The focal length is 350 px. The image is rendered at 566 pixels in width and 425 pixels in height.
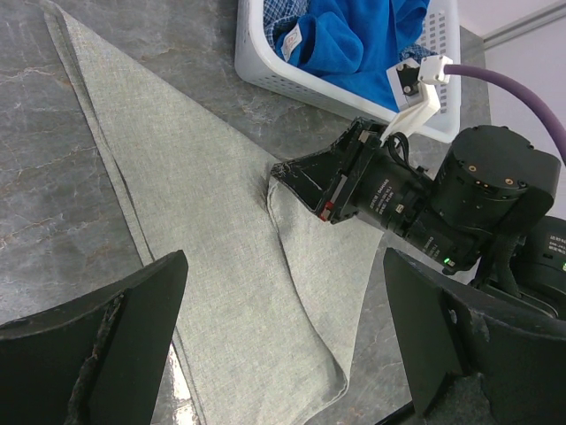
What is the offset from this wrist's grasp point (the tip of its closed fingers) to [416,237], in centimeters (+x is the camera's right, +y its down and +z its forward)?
(11.0, 0.2, 14.3)

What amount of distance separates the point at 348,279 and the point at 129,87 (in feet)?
1.143

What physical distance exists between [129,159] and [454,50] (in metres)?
0.470

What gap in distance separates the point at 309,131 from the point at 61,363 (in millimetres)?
422

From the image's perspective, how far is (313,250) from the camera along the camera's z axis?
444 mm

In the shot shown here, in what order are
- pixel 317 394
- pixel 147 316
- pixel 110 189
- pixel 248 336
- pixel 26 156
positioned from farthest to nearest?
pixel 317 394, pixel 248 336, pixel 110 189, pixel 26 156, pixel 147 316

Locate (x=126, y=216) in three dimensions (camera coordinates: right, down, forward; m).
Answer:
(-0.148, 0.003, 0.316)

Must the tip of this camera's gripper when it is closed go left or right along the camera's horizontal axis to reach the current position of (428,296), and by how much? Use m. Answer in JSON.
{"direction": "right", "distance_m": 0.043}

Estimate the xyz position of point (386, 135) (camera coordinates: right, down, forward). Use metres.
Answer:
(0.084, -0.066, 0.296)

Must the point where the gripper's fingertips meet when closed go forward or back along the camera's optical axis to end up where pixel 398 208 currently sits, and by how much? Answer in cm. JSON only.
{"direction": "forward", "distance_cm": 14.5}

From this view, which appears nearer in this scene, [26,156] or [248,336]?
[26,156]

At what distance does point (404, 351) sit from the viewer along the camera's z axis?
0.406 feet

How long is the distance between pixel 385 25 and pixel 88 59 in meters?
0.346

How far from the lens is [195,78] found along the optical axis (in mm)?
367

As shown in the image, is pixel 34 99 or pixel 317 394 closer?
pixel 34 99

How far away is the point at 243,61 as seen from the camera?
0.359 metres

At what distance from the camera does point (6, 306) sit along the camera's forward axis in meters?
0.262

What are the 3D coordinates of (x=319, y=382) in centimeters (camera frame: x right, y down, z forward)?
(4.0, 21.4, 43.8)

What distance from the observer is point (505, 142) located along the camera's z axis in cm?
22.7

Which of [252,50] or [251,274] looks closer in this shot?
[252,50]

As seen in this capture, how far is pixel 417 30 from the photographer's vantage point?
1.655ft

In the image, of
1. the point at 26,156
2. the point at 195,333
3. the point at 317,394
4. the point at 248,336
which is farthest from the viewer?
the point at 317,394

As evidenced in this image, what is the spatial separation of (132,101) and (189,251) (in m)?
0.151

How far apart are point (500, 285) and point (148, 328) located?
0.792ft

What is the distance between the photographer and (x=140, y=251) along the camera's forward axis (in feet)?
1.053

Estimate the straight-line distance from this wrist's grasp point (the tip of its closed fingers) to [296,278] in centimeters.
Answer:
28.4

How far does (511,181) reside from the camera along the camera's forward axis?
21.1cm
